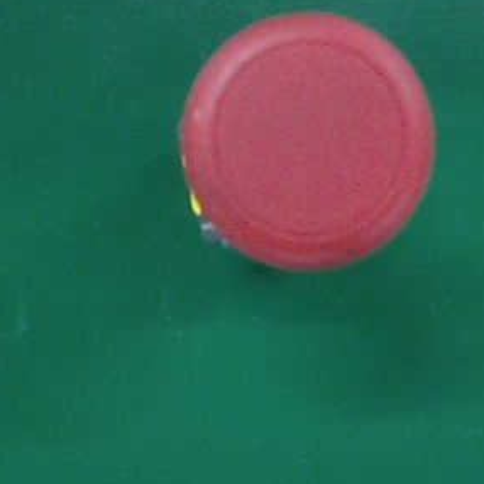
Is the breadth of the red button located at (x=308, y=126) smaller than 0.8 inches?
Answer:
no
